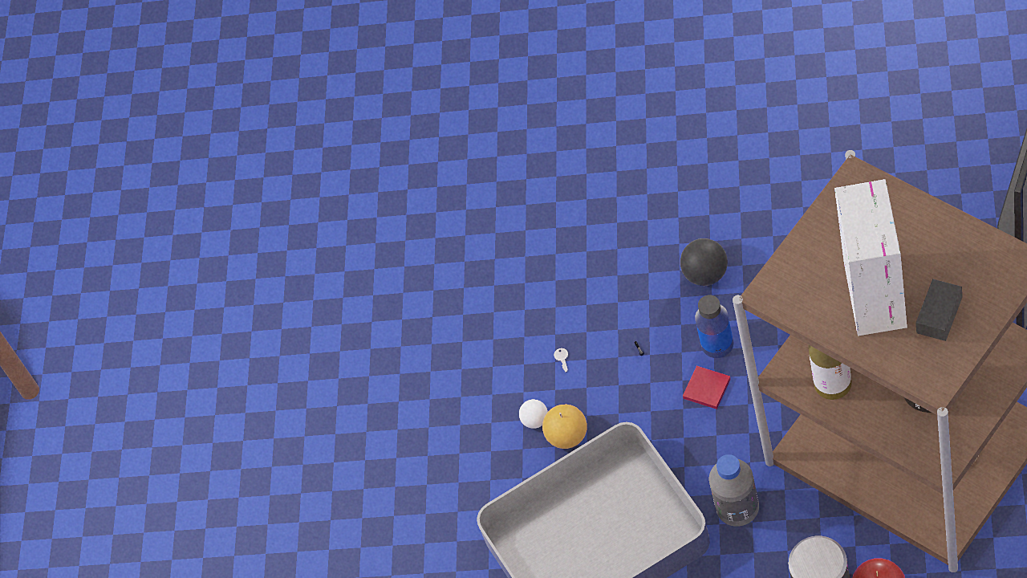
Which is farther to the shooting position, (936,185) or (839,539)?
(936,185)

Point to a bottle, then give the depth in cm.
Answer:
(713,327), 343.5 cm

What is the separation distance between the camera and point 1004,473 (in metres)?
3.318

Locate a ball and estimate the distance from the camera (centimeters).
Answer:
(533, 413), 346.5 centimeters

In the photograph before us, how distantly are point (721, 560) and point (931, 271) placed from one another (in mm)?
550

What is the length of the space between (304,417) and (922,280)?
980 millimetres

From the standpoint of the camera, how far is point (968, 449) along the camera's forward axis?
3.115 meters

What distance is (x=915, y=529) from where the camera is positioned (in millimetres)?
3299

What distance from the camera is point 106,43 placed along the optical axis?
3986 millimetres

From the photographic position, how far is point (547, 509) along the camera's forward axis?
3.424 metres

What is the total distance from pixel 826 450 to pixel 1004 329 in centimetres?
47.3

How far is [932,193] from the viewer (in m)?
3.576

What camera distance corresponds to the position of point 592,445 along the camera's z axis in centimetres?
341.1

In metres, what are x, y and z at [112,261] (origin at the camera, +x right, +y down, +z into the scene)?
(-0.597, -0.041, 3.768)

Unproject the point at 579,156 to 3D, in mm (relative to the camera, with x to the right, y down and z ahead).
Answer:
(97, -194, 3716)

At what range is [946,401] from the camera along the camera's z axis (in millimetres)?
2922

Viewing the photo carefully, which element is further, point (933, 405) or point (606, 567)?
point (606, 567)

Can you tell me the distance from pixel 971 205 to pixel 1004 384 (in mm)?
467
